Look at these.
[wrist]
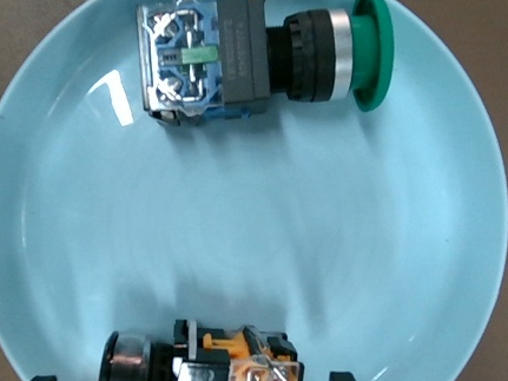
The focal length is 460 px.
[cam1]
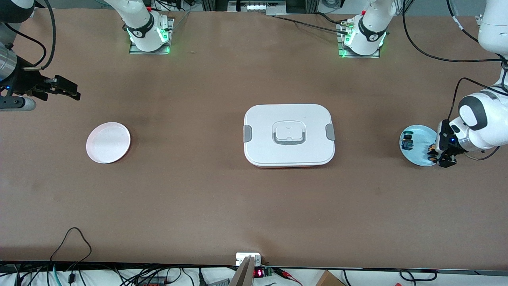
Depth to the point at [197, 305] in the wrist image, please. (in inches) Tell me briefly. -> It's 6.6 in away.
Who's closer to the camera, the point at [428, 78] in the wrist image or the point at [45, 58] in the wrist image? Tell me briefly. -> The nearer one is the point at [45, 58] in the wrist image.
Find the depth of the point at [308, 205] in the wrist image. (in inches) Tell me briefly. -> About 6.8 in.
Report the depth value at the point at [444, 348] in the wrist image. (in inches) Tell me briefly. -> Its depth is about 6.8 in.
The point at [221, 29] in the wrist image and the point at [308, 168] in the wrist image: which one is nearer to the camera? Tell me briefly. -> The point at [221, 29] in the wrist image is in front.
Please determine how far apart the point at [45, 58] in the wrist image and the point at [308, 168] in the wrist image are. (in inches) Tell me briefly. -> Around 3.9 in, point to point.
